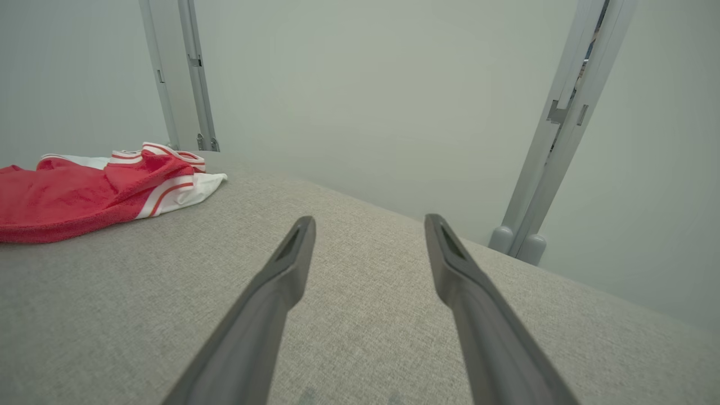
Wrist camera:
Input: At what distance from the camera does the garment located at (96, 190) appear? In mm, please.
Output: 268 mm
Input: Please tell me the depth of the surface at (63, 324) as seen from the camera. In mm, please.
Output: 166 mm
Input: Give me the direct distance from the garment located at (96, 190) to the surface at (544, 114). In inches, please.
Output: 24.3 in
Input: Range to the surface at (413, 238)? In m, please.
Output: 0.276 m
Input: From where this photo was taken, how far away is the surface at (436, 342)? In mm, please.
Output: 180 mm
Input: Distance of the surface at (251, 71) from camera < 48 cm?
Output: nope
